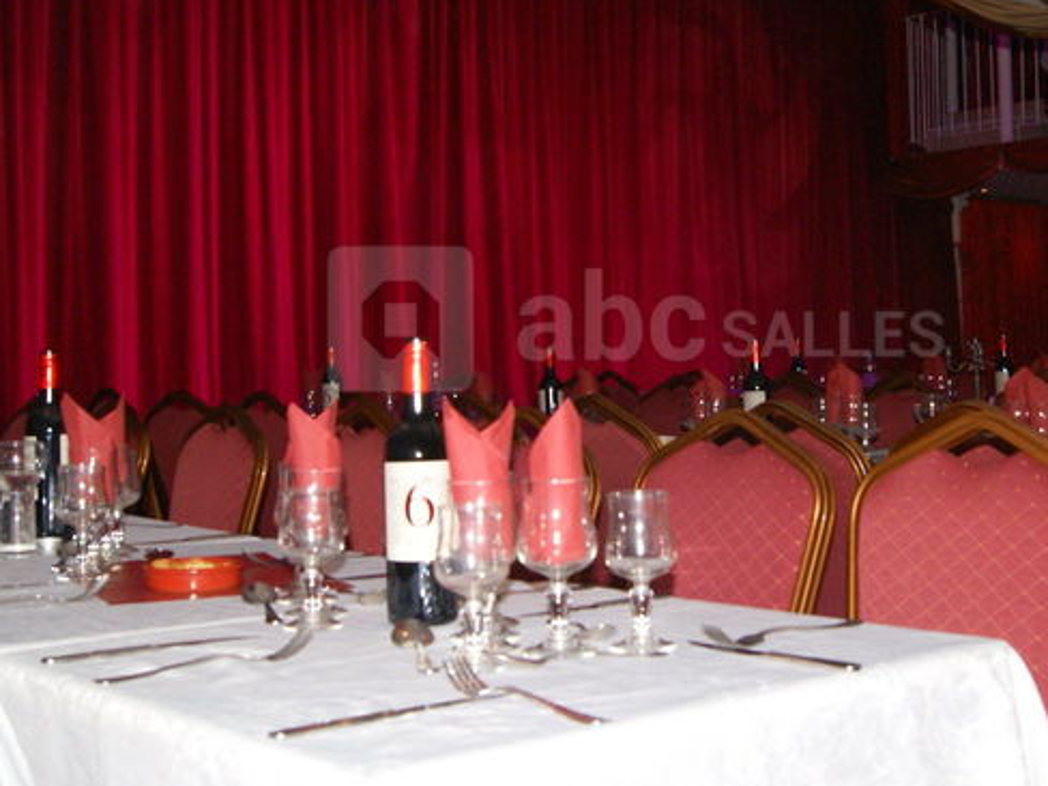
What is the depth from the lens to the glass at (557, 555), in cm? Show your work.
Opposite edges: (556, 477), (556, 656)
Real size parallel to the image plane ≈ 16.9 cm
Size in pixels = 656 - 477 = 179 px
Focal length ≈ 1550 px
Distance from the camera = focal length · real size / size in pixels = 1550 · 16.9 / 179 = 146.3 cm
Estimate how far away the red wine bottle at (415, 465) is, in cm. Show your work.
Opposite edges: (413, 338), (424, 628)
Real size parallel to the image plane ≈ 31.0 cm
Size in pixels = √((424 - 413)² + (628 - 338)²) = 290 px
Distance from the camera = focal length · real size / size in pixels = 1550 · 31.0 / 290 = 165.7 cm
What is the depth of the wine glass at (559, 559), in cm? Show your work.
Opposite edges: (556, 477), (556, 655)
Real size parallel to the image plane ≈ 16.8 cm
Size in pixels = 655 - 477 = 178 px
Distance from the camera = focal length · real size / size in pixels = 1550 · 16.8 / 178 = 146.3 cm
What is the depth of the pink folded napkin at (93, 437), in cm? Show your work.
Opposite edges: (116, 403), (116, 479)
Real size parallel to the image plane ≈ 10.6 cm
Size in pixels = 479 - 403 = 76 px
Distance from the camera = focal length · real size / size in pixels = 1550 · 10.6 / 76 = 216.2 cm
